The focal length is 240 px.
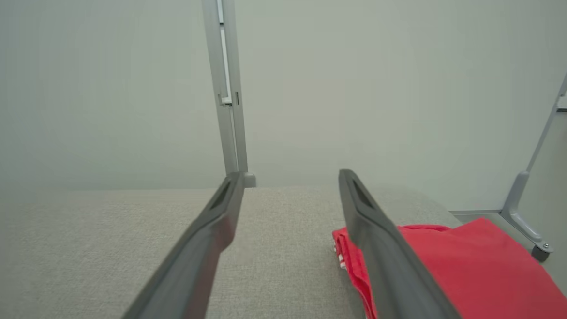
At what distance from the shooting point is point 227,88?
2.213 ft

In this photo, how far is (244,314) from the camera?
23.7 centimetres

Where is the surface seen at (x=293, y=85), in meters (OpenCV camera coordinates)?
(0.029, -0.210, 0.679)

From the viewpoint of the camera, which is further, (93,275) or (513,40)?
(513,40)

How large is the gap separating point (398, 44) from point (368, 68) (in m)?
0.095

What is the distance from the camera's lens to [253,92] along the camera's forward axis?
689 millimetres

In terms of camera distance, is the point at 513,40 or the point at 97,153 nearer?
the point at 513,40

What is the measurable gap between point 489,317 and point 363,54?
0.614m

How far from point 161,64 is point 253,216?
20.30 inches

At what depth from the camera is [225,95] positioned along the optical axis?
682 millimetres

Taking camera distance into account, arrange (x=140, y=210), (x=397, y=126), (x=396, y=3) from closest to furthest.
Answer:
(x=140, y=210), (x=396, y=3), (x=397, y=126)

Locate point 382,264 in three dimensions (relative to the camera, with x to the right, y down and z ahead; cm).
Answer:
(2.8, 3.0, 6.8)

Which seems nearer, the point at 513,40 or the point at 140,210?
the point at 140,210

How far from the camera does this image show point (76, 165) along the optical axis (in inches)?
29.91

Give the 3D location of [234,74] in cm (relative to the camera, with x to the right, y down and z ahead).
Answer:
(-13.7, -23.6, 66.5)

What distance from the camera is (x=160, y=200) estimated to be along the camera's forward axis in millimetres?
432

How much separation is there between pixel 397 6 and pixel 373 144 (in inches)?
14.76

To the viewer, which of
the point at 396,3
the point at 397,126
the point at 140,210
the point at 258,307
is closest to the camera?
the point at 258,307

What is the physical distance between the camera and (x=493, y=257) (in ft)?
0.762

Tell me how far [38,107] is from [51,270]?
2.164 ft

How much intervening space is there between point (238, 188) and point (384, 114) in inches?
27.86

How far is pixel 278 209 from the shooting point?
400mm

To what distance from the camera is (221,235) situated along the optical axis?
0.271 ft
